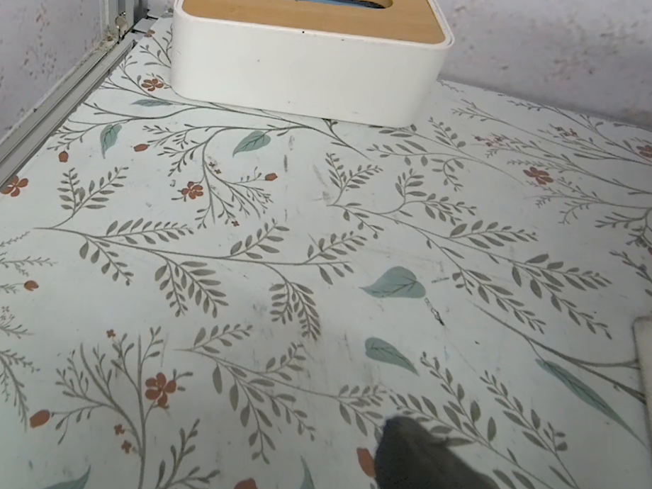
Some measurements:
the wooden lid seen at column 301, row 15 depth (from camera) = 12.2 inches.
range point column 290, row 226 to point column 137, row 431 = 5.1 inches.
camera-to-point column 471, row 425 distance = 9.2 inches.
